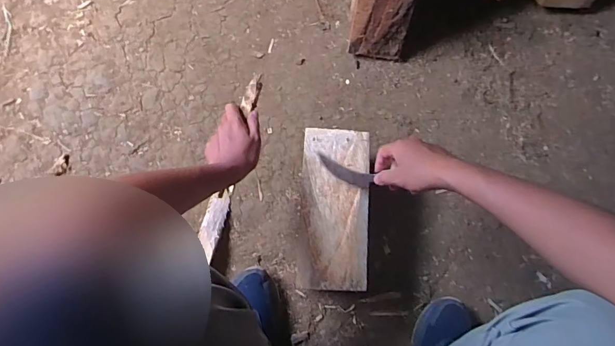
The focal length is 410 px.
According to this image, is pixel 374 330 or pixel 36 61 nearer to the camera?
pixel 374 330

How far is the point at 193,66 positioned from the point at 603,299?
32.19 inches

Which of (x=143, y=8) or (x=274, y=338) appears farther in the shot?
(x=143, y=8)

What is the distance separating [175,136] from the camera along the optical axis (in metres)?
0.848

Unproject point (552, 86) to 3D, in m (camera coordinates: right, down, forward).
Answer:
(0.516, -0.181, 0.858)

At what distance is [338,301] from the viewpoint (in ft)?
2.499

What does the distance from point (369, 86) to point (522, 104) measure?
1.048ft

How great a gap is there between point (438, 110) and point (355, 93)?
178 mm

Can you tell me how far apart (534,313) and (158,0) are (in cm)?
95.3

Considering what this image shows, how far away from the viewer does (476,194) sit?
46.3 cm

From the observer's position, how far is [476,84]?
87.2 centimetres

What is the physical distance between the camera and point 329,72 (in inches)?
34.99

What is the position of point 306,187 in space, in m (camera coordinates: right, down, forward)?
(-0.002, 0.025, 0.689)

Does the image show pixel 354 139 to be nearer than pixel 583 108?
Yes

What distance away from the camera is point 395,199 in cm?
79.7

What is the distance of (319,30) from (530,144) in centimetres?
50.8

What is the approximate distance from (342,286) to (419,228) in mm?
219

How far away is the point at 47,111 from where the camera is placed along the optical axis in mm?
858

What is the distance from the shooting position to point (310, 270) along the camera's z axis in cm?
66.6

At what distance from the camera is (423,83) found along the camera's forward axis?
0.878m

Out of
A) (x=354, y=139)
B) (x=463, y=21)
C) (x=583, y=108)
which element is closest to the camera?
(x=354, y=139)

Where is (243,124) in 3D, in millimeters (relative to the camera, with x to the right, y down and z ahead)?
(-103, -77, 654)

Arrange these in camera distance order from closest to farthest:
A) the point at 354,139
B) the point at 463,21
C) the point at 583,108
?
1. the point at 354,139
2. the point at 583,108
3. the point at 463,21
